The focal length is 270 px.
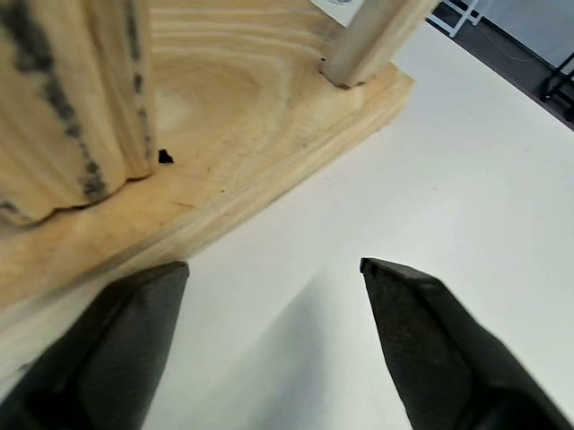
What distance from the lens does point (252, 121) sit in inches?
4.84

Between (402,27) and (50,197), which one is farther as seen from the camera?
(402,27)

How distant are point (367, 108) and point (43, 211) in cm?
15.4

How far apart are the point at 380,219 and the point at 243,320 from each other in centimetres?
8.8

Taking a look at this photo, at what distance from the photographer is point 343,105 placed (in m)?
0.149

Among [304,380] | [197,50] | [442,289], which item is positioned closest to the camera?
[442,289]

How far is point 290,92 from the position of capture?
0.142 metres

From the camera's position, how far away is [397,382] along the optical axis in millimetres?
76

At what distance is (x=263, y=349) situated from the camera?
0.327 ft

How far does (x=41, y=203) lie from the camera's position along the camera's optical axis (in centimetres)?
7.3

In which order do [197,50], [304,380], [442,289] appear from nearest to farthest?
1. [442,289]
2. [304,380]
3. [197,50]

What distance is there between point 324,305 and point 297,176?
0.063m

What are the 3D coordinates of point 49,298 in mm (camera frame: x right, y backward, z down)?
(-64, -75, 17)

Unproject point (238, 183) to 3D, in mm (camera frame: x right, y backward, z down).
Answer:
(-18, -104, -20)

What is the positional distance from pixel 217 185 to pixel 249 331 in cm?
5.6

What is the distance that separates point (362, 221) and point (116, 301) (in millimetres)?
113

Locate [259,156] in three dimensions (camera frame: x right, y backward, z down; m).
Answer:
(-0.010, -0.113, -0.033)

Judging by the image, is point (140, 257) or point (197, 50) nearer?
point (140, 257)

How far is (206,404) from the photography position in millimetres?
88

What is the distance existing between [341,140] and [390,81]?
0.225 feet

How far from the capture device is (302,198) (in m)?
0.139

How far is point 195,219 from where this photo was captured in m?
0.094
